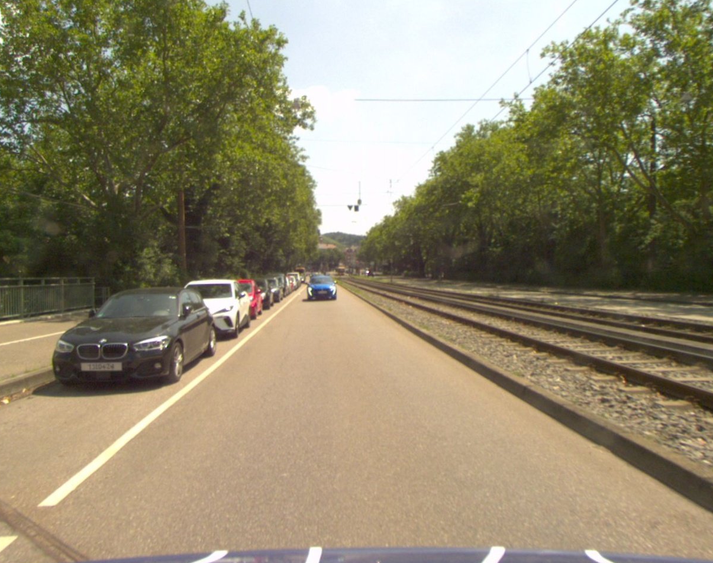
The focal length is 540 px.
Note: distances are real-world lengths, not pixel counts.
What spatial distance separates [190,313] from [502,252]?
57.1m

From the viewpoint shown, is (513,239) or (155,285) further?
(513,239)

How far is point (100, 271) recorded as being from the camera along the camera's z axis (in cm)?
2241

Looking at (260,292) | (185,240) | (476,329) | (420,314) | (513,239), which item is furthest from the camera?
(513,239)

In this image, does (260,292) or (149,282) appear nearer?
(260,292)

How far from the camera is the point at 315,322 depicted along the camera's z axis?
737 inches

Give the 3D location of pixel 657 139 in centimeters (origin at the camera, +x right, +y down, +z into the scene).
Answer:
(1924, -921, 3652)

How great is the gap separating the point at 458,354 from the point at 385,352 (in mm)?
1924

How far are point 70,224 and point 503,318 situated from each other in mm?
19121

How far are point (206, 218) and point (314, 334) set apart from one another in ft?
87.0

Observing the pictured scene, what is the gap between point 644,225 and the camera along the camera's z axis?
1532 inches

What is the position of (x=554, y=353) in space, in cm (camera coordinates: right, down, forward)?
(313, 117, 895)

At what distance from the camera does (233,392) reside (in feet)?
25.4

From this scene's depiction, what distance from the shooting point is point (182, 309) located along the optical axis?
34.3 ft

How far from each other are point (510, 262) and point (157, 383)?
2305 inches

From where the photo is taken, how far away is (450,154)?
208ft

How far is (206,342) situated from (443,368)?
457cm

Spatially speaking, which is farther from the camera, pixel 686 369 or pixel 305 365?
pixel 305 365

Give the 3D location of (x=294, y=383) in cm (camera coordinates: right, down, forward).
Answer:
(-102, 160, 845)

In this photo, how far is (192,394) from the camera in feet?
25.1

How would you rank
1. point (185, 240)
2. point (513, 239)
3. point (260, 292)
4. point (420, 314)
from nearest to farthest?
point (420, 314) → point (260, 292) → point (185, 240) → point (513, 239)

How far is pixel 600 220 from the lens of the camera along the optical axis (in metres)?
45.7

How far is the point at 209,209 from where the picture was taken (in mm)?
37786
